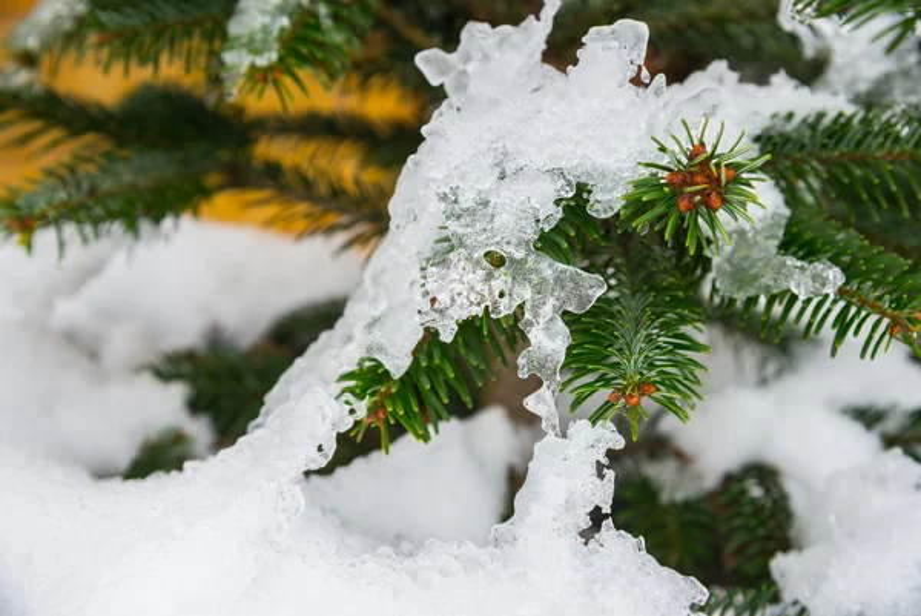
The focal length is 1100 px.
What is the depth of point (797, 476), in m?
0.38
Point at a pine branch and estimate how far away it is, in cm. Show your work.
Position in the image: (459, 354)
Endpoints: (358, 437), (594, 218)
Size in pixels = √((594 - 358)² + (437 - 218)²) = 322 px
Actual size ≈ 8.5 cm
Distance from the camera = focal length × actual size / size in pixels = 1100 × 8.5 / 322 = 29.0 cm
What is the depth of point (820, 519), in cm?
35.9
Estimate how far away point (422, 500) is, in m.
0.35
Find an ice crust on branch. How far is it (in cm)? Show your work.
Position in the image: (765, 260)
Endpoints: (728, 228), (834, 292)
Size in pixels = √((834 - 728)² + (292 - 228)²) = 124 px
Actual size ≈ 3.3 cm
Distance from the camera = focal length × actual size / size in pixels = 1100 × 3.3 / 124 = 29.3 cm
